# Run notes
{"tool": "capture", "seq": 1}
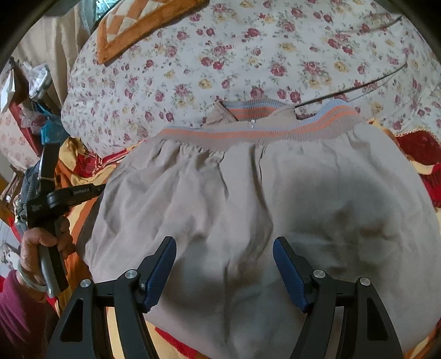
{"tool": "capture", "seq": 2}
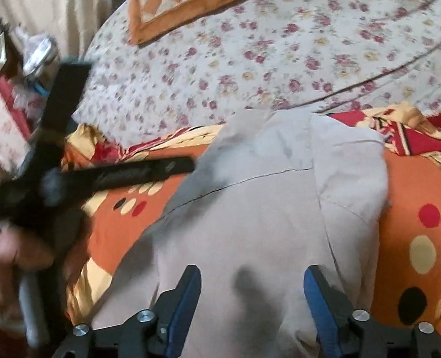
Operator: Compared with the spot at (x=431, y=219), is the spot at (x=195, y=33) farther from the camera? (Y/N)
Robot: Y
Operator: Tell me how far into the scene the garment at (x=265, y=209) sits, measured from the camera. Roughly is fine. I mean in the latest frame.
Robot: 16 centimeters
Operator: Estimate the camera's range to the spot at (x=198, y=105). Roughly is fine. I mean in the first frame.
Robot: 30 centimeters
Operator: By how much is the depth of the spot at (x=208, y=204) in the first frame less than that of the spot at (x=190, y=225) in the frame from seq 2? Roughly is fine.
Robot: 4 centimeters
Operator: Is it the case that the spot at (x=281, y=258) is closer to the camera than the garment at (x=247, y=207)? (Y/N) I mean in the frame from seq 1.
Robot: Y
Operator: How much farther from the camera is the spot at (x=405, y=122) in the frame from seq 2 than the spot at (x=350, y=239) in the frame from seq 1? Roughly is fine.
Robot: 19 centimeters
